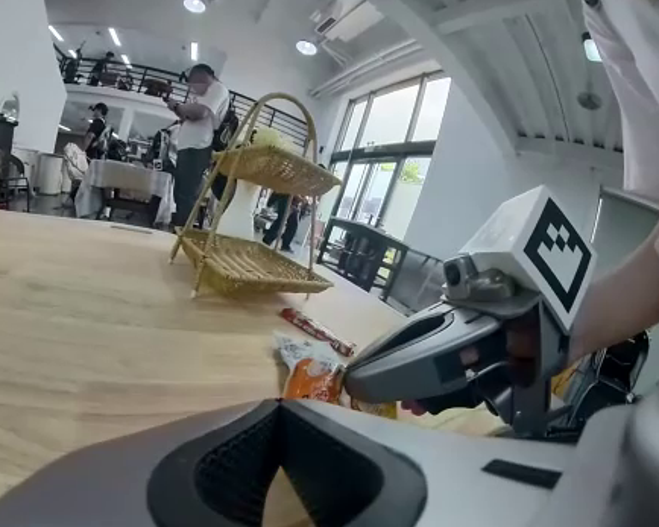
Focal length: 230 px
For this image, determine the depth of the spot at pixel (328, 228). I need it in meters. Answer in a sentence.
The distance from the camera to the spot at pixel (328, 228) is 3.083 meters.

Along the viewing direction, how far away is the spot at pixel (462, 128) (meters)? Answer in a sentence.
Seen from the camera, the spot at pixel (462, 128) lies at a depth of 3.164 meters.

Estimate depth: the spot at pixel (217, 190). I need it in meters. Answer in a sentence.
The z-distance from the camera to the spot at pixel (217, 190) is 1.839 meters.

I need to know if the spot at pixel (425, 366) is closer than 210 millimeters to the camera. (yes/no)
Yes

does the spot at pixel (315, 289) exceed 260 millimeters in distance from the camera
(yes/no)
Yes

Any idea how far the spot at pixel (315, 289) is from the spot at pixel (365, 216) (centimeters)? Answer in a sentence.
Between the spot at pixel (315, 289) and the spot at pixel (365, 216), the distance is 480.0 centimeters.

